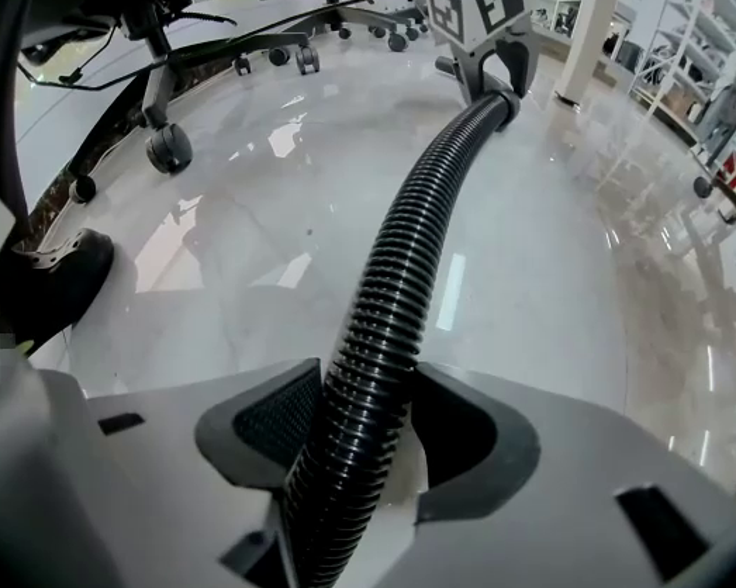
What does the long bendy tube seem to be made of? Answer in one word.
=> Plastic
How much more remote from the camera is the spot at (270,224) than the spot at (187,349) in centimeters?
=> around 3.2 cm
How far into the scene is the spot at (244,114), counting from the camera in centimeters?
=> around 26.0 cm
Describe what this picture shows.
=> A black ribbed hose runs between the gripper's jaws and across a shiny pale floor, with wheeled chair bases and a dark shoe on the left and shelves in the background.
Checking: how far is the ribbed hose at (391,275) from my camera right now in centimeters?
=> around 9.7 cm
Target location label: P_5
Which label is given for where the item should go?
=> The label given is P_5.
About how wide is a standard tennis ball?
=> A standard tennis ball is about 6.7 centimetres across.
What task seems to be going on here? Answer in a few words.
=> Handling a flexible hose
